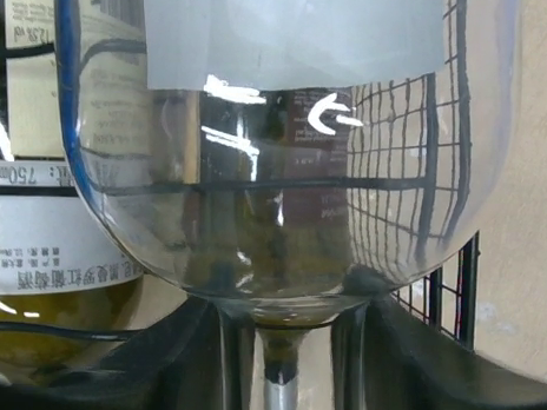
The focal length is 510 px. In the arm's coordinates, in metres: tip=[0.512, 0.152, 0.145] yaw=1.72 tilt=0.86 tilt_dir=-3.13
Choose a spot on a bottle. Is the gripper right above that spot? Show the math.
Bottle: pixel (35, 269)
Spot straight below the gripper: (290, 310)
Gap right in the image ≈ -0.081 m
Gap up in the image ≈ 0.010 m
Image right, in the arm's axes = (cos(yaw), sin(yaw)) = (cos(1.72), sin(1.72)) = (-0.149, 0.989)
Image up, in the arm's axes = (-sin(yaw), cos(yaw)) = (-0.989, -0.149)
Move = gap right × image right + gap up × image up = -0.081 × (-0.149, 0.989) + 0.010 × (-0.989, -0.149) = (0.002, -0.082) m
Goal = tip + move = (0.512, 0.152) + (0.002, -0.082) = (0.514, 0.070) m
Length of the move = √(0.002² + (-0.082)²) = 0.082 m
Lined up (within 0.02 m)? 0.082 ≥ 0.02, so no
